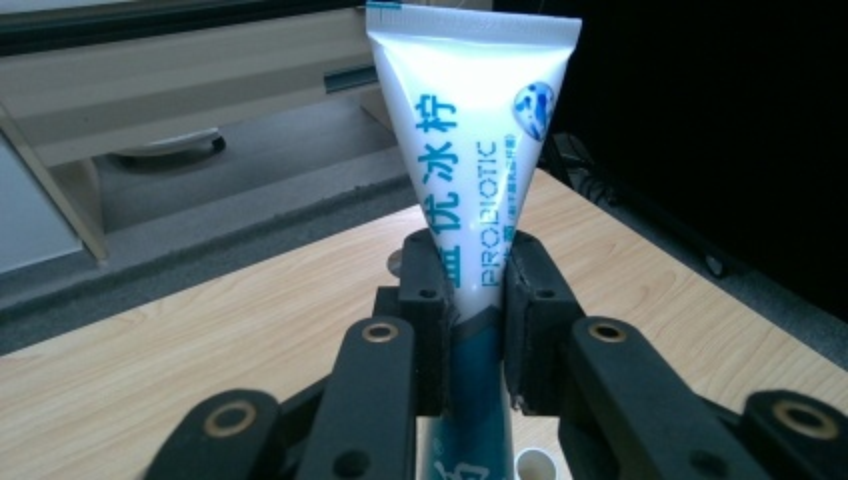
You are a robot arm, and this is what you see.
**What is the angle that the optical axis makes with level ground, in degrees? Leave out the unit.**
40

